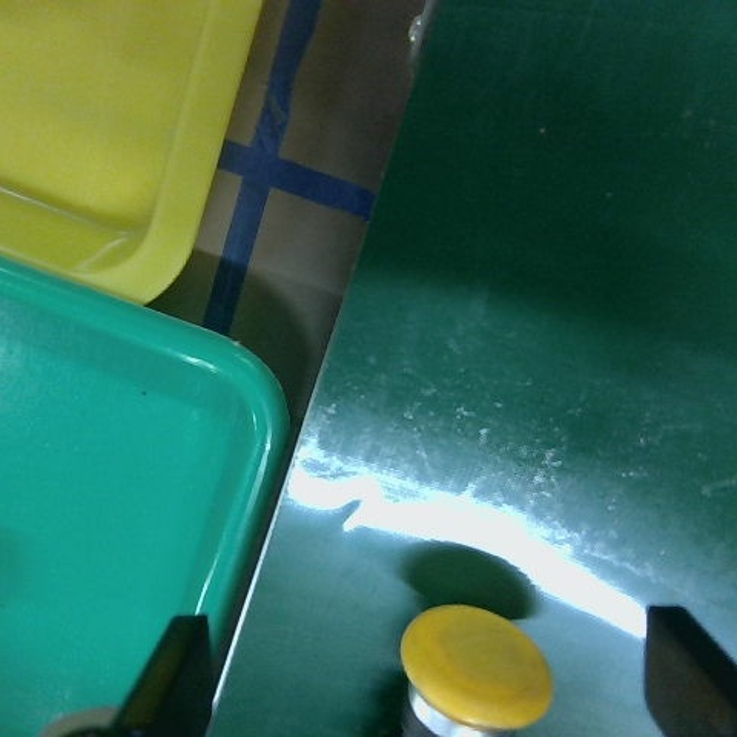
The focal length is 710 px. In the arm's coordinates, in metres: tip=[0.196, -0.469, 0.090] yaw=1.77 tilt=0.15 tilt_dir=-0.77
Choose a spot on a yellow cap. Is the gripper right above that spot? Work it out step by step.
Yellow cap: pixel (478, 665)
Where the gripper would land: (428, 563)
Offset right in the image ≈ 0.013 m
Offset up in the image ≈ -0.018 m
Image right, in the arm's axes = (cos(yaw), sin(yaw)) = (cos(1.77), sin(1.77)) = (-0.198, 0.980)
Image up, in the arm's axes = (-sin(yaw), cos(yaw)) = (-0.980, -0.198)
Move = offset right × image right + offset up × image up = 0.013 × (-0.198, 0.980) + (-0.018) × (-0.980, -0.198) = (0.015, 0.016) m
New position = tip + move = (0.196, -0.469) + (0.015, 0.016) = (0.211, -0.453) m
Length of the move = √(0.015² + 0.016²) = 0.022 m
Lined up (within 0.02 m)? 0.022 ≥ 0.02, so no
